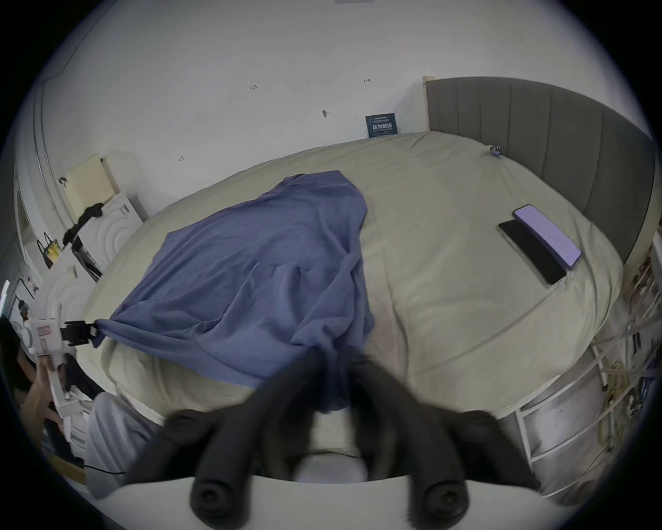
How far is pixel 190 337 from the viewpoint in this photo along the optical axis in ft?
0.702

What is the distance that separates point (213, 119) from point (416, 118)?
1215mm

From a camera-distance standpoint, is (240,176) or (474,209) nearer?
(474,209)

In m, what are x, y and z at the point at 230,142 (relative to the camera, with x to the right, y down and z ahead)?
(-0.613, -0.746, 0.939)

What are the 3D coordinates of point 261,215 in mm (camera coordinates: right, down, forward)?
(-165, -119, 436)

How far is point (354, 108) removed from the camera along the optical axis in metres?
0.869

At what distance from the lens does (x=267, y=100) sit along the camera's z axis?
79.9 centimetres

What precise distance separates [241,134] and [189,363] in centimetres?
121.4

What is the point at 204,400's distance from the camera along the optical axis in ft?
0.566

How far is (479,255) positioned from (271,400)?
30.1 centimetres

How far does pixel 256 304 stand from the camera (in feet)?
0.800

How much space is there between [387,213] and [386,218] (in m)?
0.016

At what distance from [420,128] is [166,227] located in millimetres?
1485

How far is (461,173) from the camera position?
38.5 centimetres

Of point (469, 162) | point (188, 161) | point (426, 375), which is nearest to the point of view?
point (426, 375)

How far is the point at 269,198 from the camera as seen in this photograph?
18.16 inches

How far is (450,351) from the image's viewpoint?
164mm

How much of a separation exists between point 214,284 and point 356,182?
1.286 ft

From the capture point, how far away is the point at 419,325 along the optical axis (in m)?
0.194

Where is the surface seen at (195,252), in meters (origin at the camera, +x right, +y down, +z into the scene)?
(-0.325, -0.031, 0.396)

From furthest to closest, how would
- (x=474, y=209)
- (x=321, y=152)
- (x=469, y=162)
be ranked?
(x=321, y=152) > (x=469, y=162) > (x=474, y=209)

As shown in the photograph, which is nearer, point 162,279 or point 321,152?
point 162,279

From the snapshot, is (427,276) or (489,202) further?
(489,202)
